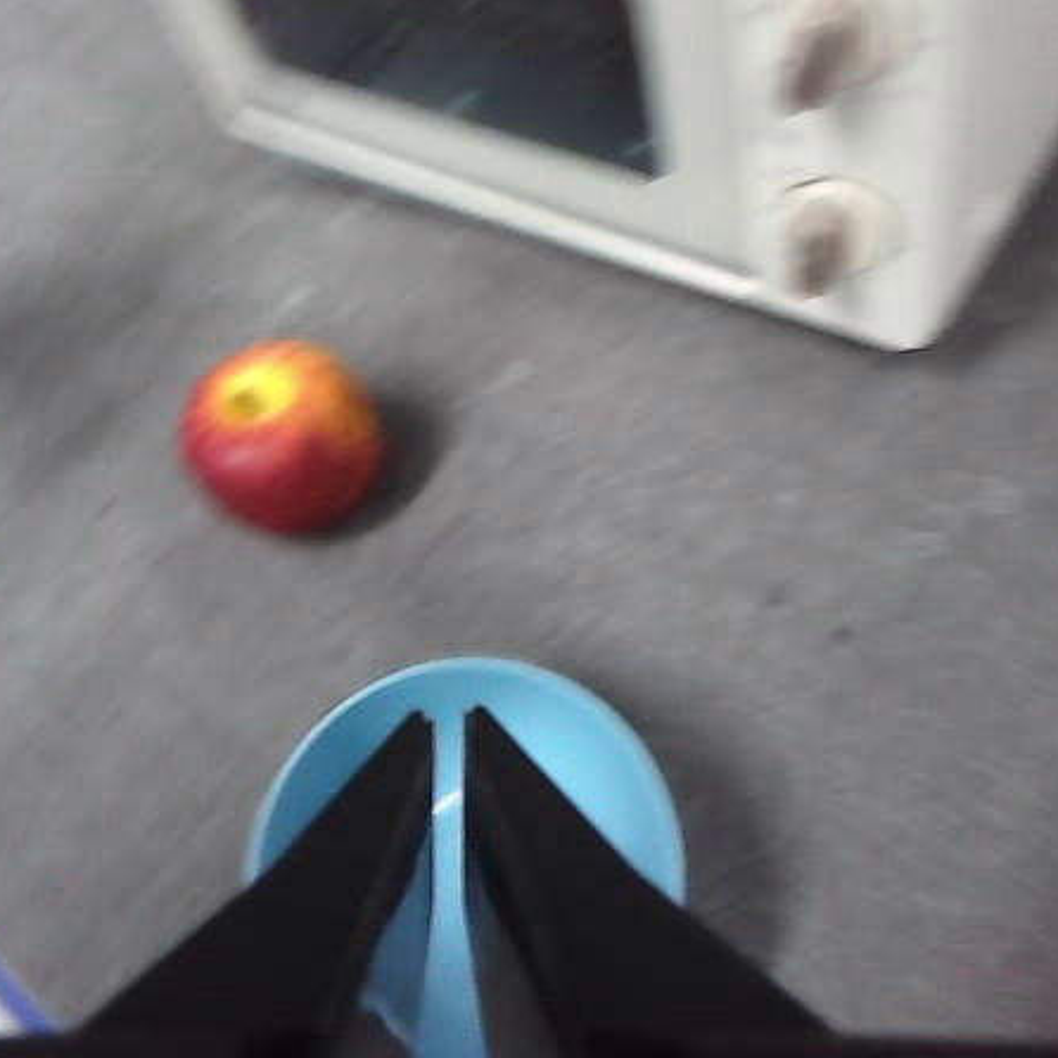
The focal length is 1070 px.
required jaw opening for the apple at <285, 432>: 7.0 centimeters
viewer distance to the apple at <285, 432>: 39.0 centimeters
